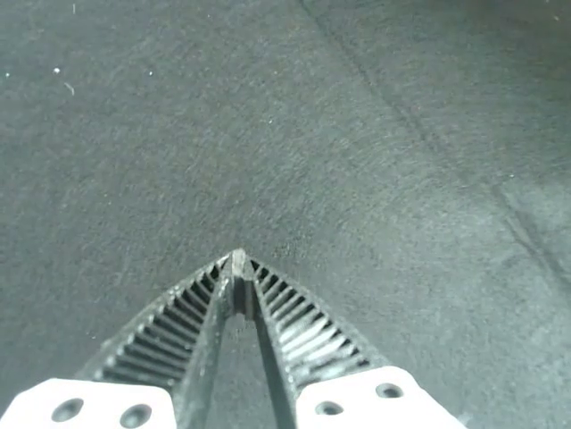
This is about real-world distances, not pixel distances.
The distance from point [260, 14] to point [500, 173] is 17.2cm.
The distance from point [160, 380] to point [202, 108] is 16.9cm.
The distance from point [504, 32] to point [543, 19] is 3.1cm.
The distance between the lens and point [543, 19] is 25.9cm.
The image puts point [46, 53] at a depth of 23.4cm.
